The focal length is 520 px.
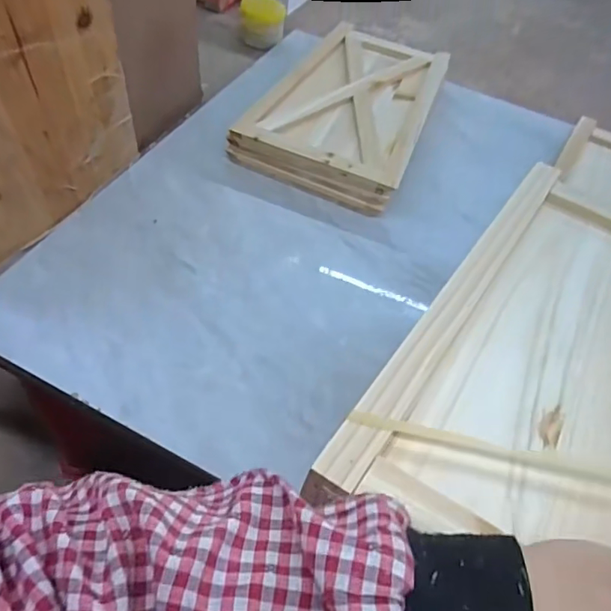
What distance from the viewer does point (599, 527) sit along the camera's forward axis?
0.848 feet

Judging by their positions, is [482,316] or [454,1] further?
[454,1]

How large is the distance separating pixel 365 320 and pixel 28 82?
1.403 ft

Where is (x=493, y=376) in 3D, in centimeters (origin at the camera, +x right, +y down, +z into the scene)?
(11.1, 4.2, 30.9)

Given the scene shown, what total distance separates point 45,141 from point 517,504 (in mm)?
575

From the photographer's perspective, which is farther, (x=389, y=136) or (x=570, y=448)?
(x=389, y=136)

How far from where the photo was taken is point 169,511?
0.20 m

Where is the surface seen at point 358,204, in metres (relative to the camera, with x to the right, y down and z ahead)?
(0.070, -0.134, 0.698)

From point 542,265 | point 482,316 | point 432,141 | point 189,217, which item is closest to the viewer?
point 482,316

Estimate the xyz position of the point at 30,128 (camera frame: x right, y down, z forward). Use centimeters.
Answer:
(-29.0, -18.7, 55.2)

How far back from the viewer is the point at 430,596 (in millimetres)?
183

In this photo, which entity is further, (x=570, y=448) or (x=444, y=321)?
(x=444, y=321)

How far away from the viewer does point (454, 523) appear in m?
0.24

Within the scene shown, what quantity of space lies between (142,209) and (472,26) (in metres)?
0.87

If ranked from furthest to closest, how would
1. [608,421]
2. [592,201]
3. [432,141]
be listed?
[432,141]
[592,201]
[608,421]

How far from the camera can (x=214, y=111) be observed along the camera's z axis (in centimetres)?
80.2

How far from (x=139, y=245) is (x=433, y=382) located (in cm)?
45.2

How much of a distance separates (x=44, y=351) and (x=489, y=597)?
49.1 centimetres

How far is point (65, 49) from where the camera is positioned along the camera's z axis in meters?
0.55

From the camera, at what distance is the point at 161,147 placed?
0.75 metres

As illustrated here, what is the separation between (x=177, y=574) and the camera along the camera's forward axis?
17.9 cm

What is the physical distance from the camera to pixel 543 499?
0.860 ft

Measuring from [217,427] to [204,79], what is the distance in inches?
25.01
